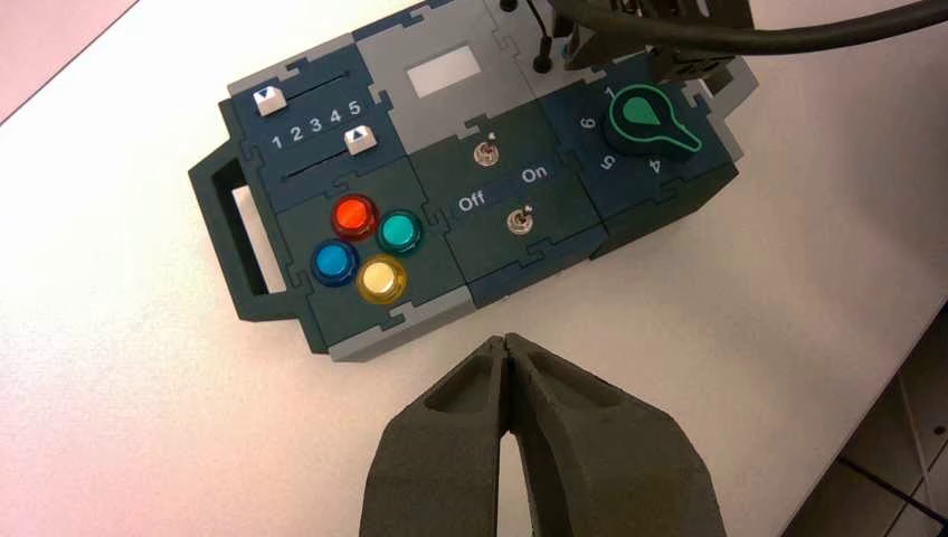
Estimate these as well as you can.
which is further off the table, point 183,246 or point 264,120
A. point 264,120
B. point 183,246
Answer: A
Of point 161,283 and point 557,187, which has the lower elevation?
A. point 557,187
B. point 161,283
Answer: B
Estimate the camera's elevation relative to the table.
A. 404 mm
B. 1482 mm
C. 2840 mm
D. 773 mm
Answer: A
